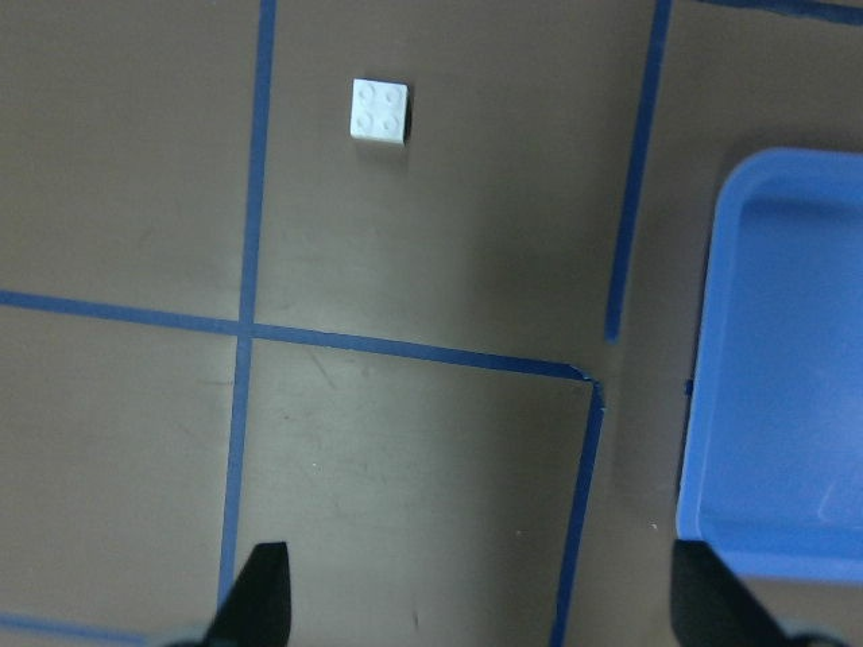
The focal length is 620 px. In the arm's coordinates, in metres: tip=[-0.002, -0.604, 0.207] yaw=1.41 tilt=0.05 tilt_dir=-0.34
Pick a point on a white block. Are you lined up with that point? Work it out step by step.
White block: at (379, 108)
Spot straight below the gripper: (459, 367)
Offset right in the picture ≈ -0.043 m
Offset up in the picture ≈ 0.149 m
Picture right, in the arm's axes = (cos(yaw), sin(yaw)) = (cos(1.41), sin(1.41)) = (0.160, 0.987)
Picture up, in the arm's axes = (-sin(yaw), cos(yaw)) = (-0.987, 0.160)
Move = offset right * picture right + offset up * picture up = -0.043 * (0.160, 0.987) + 0.149 * (-0.987, 0.160) = (-0.154, -0.019) m
Target = tip + move = (-0.002, -0.604) + (-0.154, -0.019) = (-0.156, -0.623) m
Distance to move = sqrt((-0.154)^2 + (-0.019)^2) = 0.155 m
Lined up (within 0.02 m)? 0.155 >= 0.02, so no
